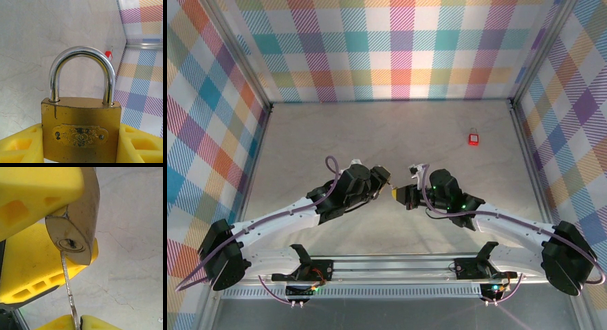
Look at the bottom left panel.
1. How far back is the spot at pixel (47, 309) relative to the round keyhole located at (69, 244), as seen by the camera?
0.275 meters.
2. How much distance separates the camera from the spot at pixel (126, 299)?
0.269 meters.
3. The spot at pixel (109, 225) — depth?
0.349 meters.
4. What's the depth of the spot at pixel (81, 237) in this frame?
0.089 meters.
5. Depth reading at the spot at pixel (130, 246)?
0.301 meters.
6. What is the direct line distance between the spot at pixel (130, 246) and the round keyhole located at (69, 244)?
0.219 meters.
7. Let me know the depth of the spot at pixel (5, 294).
0.111 meters.
